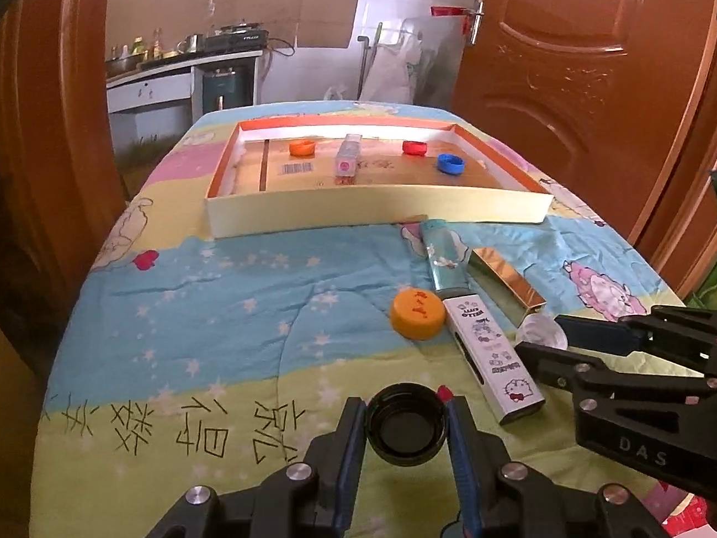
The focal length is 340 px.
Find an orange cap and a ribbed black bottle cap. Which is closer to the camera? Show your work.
Orange cap: at (418, 314), depth ≈ 18.1 cm
Ribbed black bottle cap: at (408, 431), depth ≈ 11.8 cm
Comparison: 11.8 < 18.1
Answer: ribbed black bottle cap
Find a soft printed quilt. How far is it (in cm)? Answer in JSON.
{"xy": [218, 320], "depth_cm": 16.5}
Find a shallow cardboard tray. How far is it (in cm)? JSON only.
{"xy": [377, 209], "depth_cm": 24.6}
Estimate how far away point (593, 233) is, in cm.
33.2
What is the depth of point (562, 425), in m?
0.16
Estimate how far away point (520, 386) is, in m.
0.16
